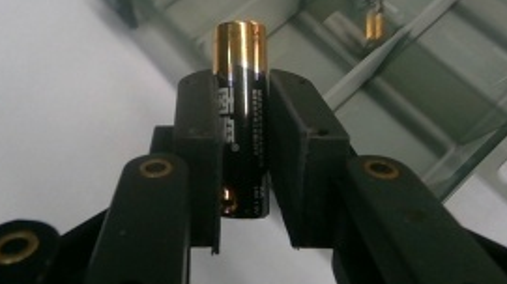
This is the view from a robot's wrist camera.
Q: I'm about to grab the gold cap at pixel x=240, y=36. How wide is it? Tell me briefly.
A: Around 1.2 cm across.
